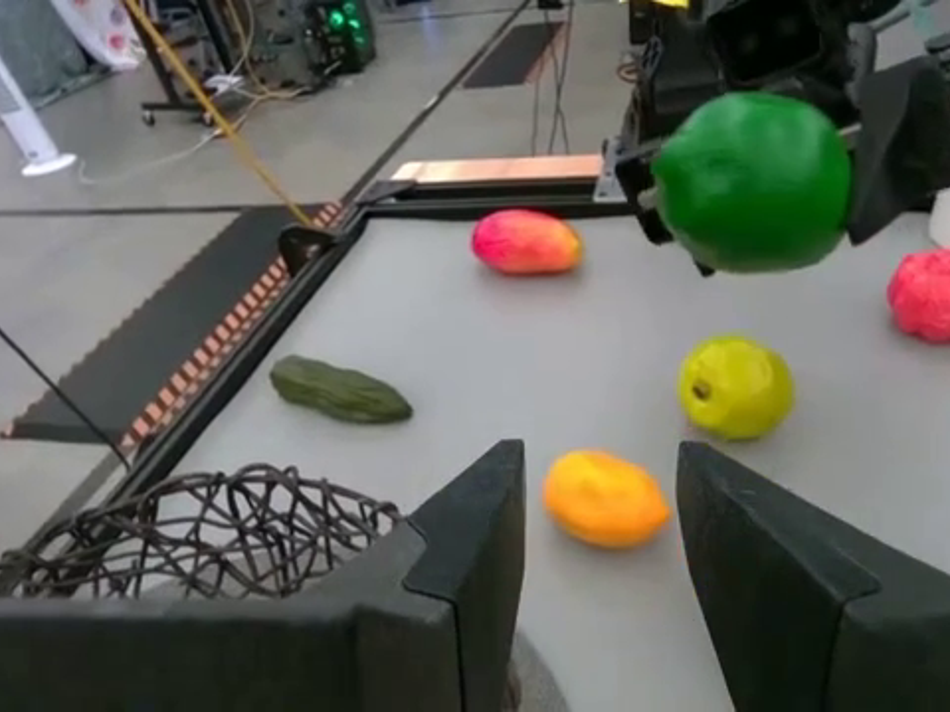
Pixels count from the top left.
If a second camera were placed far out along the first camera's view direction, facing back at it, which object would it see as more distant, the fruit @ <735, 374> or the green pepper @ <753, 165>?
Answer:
The green pepper.
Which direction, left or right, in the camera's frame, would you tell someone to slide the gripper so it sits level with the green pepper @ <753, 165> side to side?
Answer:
Right.
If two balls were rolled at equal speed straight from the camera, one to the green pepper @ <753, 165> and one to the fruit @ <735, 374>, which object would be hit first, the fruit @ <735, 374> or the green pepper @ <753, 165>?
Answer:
The green pepper.
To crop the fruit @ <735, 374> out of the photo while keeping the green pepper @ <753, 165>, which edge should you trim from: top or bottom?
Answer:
Bottom.
